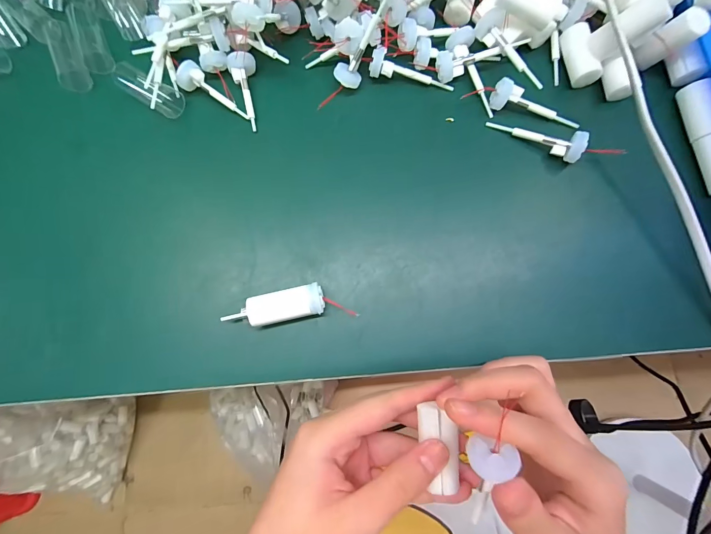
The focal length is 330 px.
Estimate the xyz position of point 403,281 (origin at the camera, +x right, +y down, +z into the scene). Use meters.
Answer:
(0.034, 0.010, 0.235)

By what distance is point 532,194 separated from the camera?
246 millimetres

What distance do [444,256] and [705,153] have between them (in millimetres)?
193

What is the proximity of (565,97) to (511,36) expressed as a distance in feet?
0.204

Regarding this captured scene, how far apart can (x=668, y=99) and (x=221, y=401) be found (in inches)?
35.64

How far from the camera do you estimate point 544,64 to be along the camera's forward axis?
0.853 ft

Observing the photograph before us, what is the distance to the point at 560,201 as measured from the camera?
0.246 meters

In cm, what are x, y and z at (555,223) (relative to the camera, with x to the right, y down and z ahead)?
(14.7, -3.2, 24.4)

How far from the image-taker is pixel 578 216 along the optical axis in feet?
0.801

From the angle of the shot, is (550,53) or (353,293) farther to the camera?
(550,53)

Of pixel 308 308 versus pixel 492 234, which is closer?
pixel 308 308

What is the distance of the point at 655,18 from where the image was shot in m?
0.216

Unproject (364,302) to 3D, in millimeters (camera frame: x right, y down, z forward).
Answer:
(6, 25, 233)

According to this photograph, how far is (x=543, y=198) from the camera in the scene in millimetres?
246

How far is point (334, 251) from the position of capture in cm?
23.9

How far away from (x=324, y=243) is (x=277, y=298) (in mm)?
53

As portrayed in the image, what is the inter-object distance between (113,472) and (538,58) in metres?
1.207

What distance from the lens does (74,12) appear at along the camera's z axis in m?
0.261

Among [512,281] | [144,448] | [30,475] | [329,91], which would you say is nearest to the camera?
[512,281]

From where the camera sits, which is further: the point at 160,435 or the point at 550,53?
the point at 160,435

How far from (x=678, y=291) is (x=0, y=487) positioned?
124.6cm

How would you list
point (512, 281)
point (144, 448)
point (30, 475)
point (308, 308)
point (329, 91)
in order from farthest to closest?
point (144, 448) → point (30, 475) → point (329, 91) → point (512, 281) → point (308, 308)

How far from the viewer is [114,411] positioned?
0.830 m
